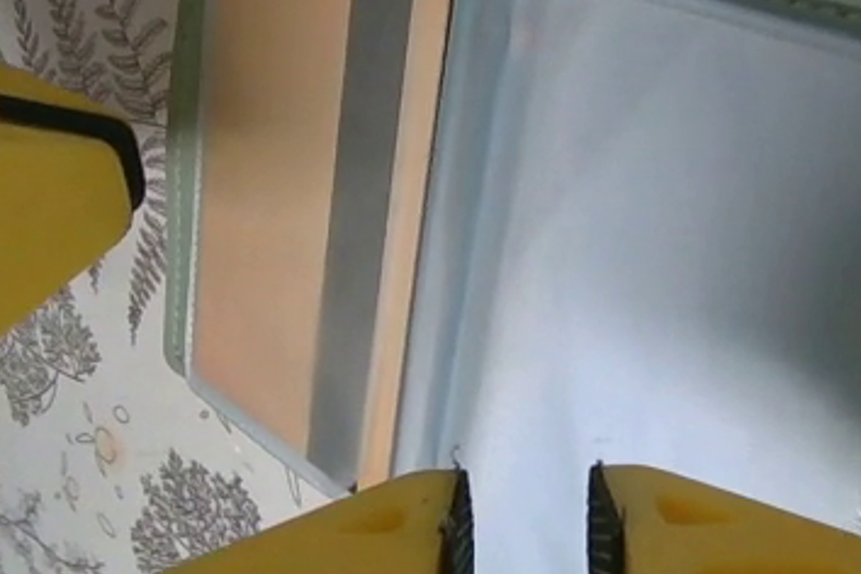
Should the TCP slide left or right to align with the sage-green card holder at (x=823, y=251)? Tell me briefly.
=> That's right.
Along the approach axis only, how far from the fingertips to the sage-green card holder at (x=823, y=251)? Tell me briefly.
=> I'd say 2.5 centimetres.
